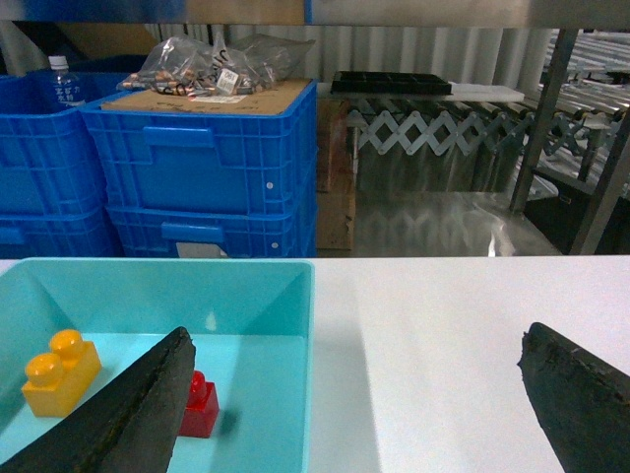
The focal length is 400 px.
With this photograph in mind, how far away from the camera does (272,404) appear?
0.38 meters

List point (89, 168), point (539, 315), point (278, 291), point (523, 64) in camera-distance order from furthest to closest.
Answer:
point (523, 64) → point (89, 168) → point (539, 315) → point (278, 291)

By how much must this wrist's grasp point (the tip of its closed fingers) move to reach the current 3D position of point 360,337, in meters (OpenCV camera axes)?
(0.039, 0.085, 0.366)

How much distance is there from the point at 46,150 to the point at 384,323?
53.8 cm

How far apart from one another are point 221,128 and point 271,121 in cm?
7.3

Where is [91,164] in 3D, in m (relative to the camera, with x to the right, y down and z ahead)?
(-0.365, -0.132, 0.630)

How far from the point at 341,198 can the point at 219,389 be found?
75.1 cm

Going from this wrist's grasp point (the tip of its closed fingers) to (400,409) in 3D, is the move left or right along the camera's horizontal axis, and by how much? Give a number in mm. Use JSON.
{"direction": "right", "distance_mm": 69}

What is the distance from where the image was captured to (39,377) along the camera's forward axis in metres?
0.34

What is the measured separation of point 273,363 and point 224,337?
0.227 ft

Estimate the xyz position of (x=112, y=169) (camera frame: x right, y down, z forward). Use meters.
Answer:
(-0.328, -0.121, 0.625)

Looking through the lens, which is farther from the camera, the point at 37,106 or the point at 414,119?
the point at 414,119

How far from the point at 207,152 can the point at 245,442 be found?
412 mm

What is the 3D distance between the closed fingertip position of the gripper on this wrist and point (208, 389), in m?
0.28

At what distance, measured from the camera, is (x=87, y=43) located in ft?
4.38

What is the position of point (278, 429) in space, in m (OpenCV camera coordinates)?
(-0.038, 0.164, 0.355)

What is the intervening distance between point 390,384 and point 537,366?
33.7 centimetres

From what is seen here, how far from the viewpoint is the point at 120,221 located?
2.190 feet

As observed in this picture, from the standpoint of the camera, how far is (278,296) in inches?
17.05

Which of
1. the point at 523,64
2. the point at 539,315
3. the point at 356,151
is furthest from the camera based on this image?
the point at 523,64

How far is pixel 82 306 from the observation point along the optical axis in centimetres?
43.8

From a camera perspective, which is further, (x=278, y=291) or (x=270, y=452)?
(x=278, y=291)

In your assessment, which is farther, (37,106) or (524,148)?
(524,148)

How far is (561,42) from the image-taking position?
1.12 metres

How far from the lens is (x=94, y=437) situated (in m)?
0.07

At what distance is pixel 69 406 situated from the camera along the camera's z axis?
361 mm

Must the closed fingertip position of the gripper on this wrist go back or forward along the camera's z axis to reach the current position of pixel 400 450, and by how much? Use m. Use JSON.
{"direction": "forward", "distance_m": 0.248}
